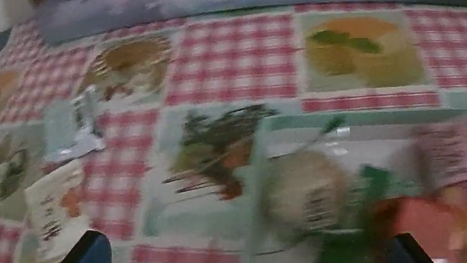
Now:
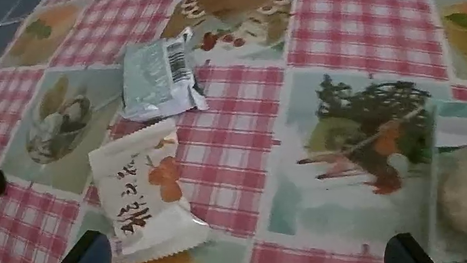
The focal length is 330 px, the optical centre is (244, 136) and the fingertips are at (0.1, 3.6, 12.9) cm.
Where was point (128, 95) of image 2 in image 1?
[48, 144]
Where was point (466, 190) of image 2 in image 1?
[283, 189]
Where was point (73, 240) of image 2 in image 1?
[17, 255]
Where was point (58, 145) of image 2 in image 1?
[7, 186]
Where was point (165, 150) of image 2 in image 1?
[72, 182]
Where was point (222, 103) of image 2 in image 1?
[115, 142]
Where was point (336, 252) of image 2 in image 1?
[191, 247]
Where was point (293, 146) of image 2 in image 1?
[161, 169]
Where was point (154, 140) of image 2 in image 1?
[66, 176]
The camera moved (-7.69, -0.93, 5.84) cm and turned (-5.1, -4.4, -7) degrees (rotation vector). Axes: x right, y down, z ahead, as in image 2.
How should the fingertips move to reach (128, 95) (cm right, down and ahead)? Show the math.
In image 1: (48, 144)
Lens distortion: too large to triangulate
Depth ~ 21.7 cm
Right of the camera ~ -8.0 cm
Down from the camera ~ -2.8 cm
From the fingertips = (right, down, depth) - fingertips = (-8.0, -2.8, 21.7) - (0.1, 3.6, 12.9) = (-8.1, -6.4, 8.8) cm
Between the fingers? no
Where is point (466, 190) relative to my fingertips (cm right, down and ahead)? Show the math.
In image 1: (283, 189)
Lens distortion: too large to triangulate
Depth ~ 13.9 cm
Right of the camera ~ 11.3 cm
Down from the camera ~ 2.7 cm
From the fingertips = (right, down, depth) - fingertips = (11.3, 2.7, 13.9) - (0.1, 3.6, 12.9) = (11.2, -0.9, 1.0) cm
Between the fingers? no
